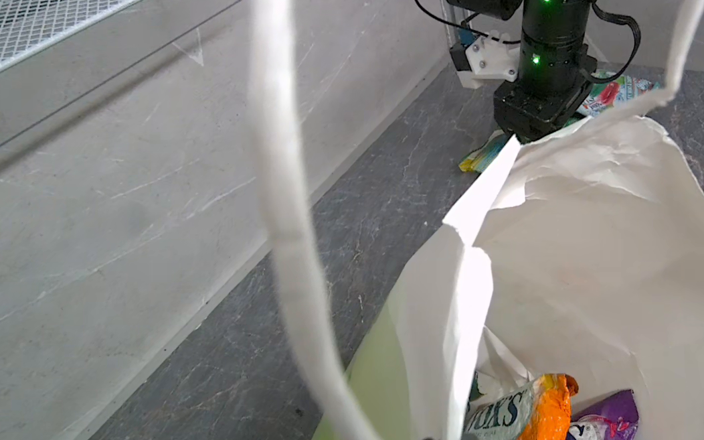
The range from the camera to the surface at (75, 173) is 0.455 metres.
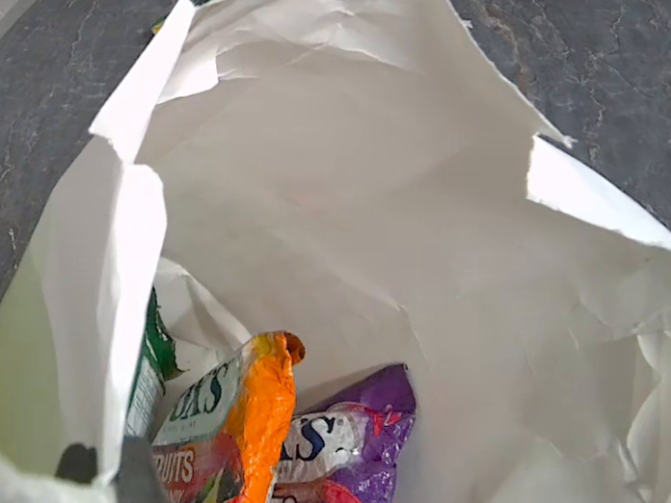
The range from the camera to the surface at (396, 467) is 0.291 metres.
